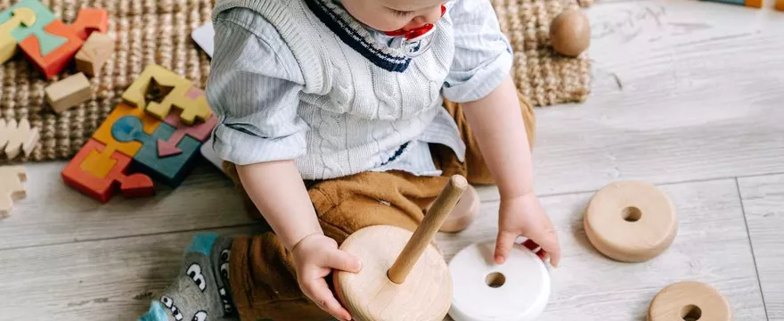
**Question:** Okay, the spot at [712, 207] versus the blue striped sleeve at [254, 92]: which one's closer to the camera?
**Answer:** The blue striped sleeve at [254, 92]

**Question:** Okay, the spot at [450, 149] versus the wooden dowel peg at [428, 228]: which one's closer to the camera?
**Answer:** The wooden dowel peg at [428, 228]

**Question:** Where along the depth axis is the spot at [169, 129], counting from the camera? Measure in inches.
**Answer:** 53.1 inches

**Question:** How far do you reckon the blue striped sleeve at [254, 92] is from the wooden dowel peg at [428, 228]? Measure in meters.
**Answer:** 0.182 meters

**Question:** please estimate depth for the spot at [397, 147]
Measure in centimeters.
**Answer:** 122.1 centimeters

